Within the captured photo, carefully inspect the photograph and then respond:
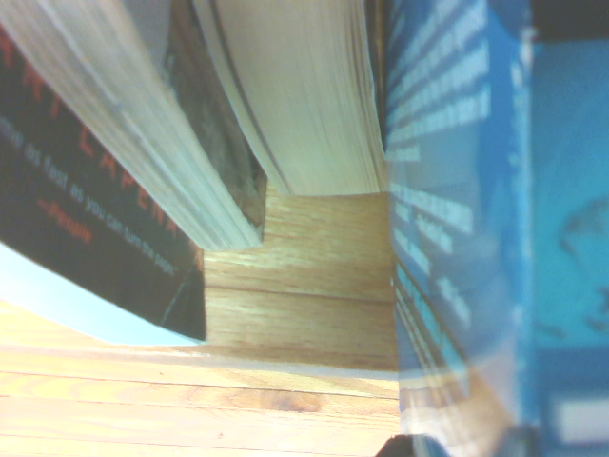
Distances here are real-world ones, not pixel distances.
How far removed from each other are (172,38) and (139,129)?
0.053 feet

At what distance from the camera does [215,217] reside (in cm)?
13.7

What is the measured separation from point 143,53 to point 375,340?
103 millimetres

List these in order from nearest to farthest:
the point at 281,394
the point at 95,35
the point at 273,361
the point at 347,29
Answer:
the point at 95,35
the point at 347,29
the point at 273,361
the point at 281,394

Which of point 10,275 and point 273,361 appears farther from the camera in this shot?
point 273,361

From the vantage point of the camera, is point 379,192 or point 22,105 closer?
point 22,105

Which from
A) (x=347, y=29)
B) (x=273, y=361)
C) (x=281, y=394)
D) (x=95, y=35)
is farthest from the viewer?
(x=281, y=394)

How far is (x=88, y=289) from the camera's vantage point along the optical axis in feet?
0.319

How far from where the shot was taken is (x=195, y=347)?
5.91 inches

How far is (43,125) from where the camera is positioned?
0.083m

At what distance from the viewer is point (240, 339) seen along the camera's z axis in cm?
15.2

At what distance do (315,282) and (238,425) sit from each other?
0.705m

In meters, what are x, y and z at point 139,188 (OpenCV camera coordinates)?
(-0.034, -0.007, 0.118)

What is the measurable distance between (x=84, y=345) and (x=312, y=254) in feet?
0.209

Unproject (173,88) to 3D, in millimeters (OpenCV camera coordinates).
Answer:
(-21, -21, 92)

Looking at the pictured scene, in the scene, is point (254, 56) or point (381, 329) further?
point (381, 329)

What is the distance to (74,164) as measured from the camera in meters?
0.092

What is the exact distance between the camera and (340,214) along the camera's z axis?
0.168 meters

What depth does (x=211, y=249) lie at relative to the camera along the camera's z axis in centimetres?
15.7

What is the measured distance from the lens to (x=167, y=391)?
456mm

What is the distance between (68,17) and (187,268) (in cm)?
8.1

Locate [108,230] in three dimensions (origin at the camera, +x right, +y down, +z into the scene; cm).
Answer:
(-3.5, 0.1, 10.5)

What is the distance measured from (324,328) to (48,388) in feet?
1.198
